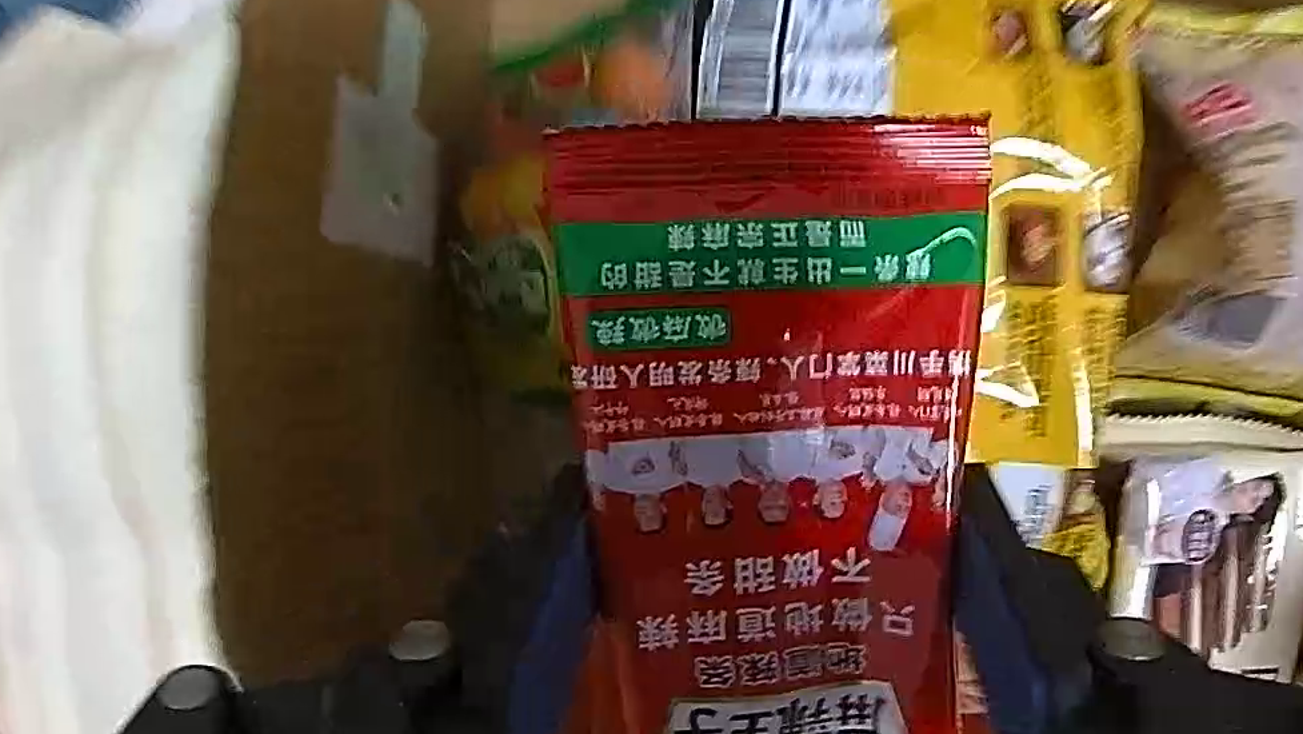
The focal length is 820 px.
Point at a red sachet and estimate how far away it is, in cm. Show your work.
Pixel: (772, 430)
Edge pixels: (588, 520), (955, 516)
Span in the image = √((955 - 588)² + (520 - 516)²) = 367 px
Physical span ≈ 4.8 cm
Depth = focal length · physical span / span in the image = 820 · 4.8 / 367 = 10.7 cm
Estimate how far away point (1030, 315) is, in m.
0.164
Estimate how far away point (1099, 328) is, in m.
0.164
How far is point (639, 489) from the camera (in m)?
0.099
